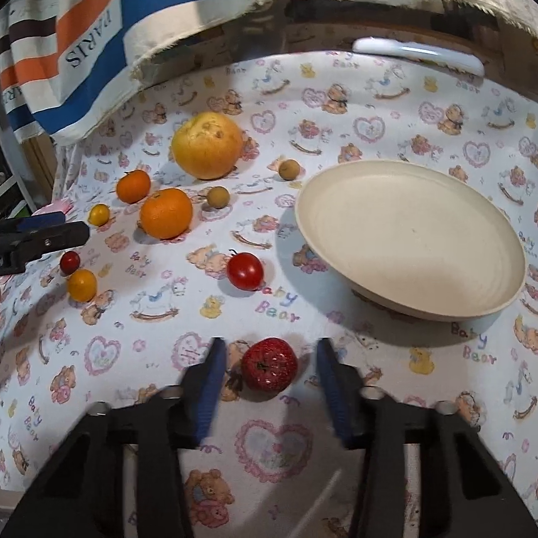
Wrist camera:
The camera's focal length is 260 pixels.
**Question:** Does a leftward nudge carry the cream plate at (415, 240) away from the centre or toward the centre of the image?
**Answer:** Toward the centre.

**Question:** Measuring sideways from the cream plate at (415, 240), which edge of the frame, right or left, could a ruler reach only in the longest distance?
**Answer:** Left.

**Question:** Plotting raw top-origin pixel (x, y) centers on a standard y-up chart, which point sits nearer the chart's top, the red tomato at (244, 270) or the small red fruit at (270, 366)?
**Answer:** The small red fruit.

